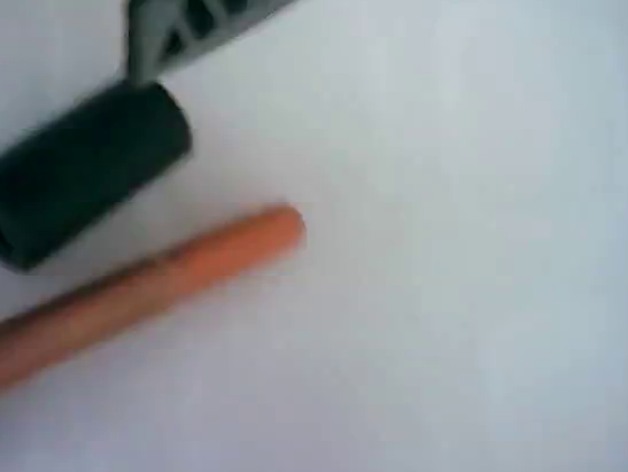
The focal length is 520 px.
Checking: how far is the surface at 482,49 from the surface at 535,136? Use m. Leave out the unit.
0.033
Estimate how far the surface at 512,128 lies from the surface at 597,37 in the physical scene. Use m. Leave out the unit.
0.035
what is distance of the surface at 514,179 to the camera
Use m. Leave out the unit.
0.181
